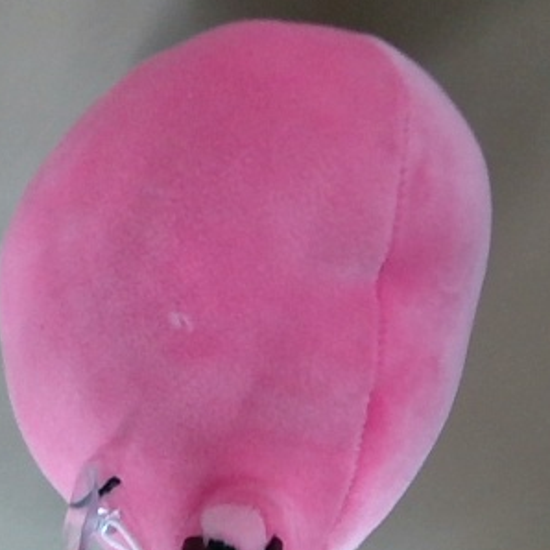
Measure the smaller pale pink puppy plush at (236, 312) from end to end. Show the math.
Actual size ≈ 13.3 cm
Endpoints: (102, 481), (426, 74)
Size in the image = √((426 − 102)² + (481 − 74)²) = 520 px
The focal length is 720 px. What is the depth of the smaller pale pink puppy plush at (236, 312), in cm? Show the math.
Distance = focal length × actual size ÷ size in the image = 720 × 13.3 ÷ 520 = 18.4 cm
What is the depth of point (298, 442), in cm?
16.2
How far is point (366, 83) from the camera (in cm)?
18.2
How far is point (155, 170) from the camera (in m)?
0.177
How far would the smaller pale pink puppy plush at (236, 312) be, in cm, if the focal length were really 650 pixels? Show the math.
Distance = focal length × actual size ÷ size in the image = 650 × 13.3 ÷ 520 = 16.6 cm
